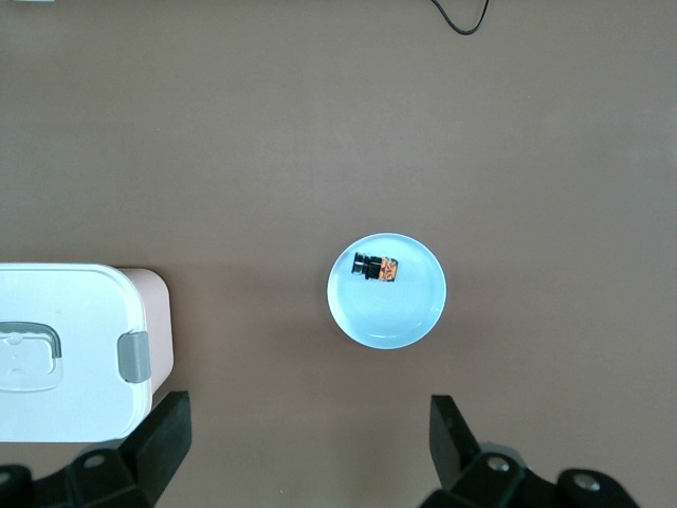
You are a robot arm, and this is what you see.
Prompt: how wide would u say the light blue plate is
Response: 18.4 cm

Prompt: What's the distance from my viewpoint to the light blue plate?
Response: 65.8 cm

